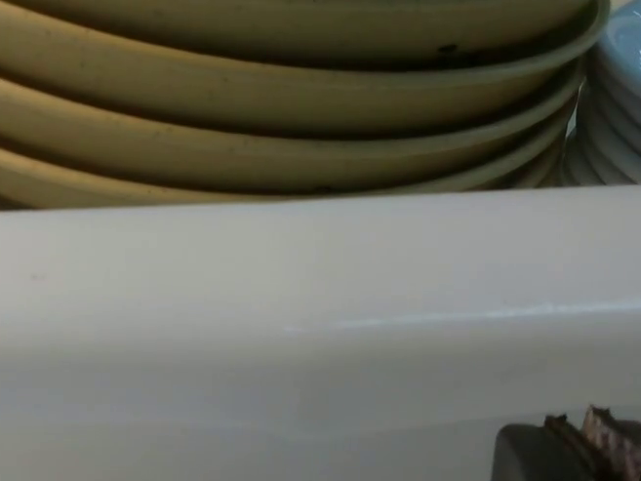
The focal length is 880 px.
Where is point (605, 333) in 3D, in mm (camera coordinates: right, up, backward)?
(32, -11, -104)

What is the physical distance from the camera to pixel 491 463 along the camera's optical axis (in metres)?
0.134

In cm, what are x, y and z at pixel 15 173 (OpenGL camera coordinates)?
(-6.0, 1.3, -16.8)

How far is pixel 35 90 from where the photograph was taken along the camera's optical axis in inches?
6.41

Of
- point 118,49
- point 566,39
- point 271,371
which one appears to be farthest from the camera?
point 566,39

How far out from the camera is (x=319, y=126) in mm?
172

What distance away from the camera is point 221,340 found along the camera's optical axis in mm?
101

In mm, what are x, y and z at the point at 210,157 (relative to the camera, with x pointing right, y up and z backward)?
(-21, 16, -167)

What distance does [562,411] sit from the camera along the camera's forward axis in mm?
111

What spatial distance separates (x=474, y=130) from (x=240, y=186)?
51mm

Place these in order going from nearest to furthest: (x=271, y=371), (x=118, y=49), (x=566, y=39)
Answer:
(x=271, y=371) → (x=118, y=49) → (x=566, y=39)

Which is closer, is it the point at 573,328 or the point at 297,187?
the point at 573,328

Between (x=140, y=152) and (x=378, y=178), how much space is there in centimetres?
4.9

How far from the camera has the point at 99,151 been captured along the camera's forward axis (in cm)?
16.7

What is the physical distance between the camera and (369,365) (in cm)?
10.3

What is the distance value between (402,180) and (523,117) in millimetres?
32

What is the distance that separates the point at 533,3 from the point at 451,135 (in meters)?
0.029

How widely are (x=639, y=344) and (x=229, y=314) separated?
0.047m

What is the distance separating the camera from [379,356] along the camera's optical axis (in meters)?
0.103

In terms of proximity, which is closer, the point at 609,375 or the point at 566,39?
the point at 609,375

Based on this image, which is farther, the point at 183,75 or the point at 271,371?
the point at 183,75

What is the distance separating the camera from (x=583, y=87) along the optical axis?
0.242 metres

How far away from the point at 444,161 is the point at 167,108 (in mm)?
61
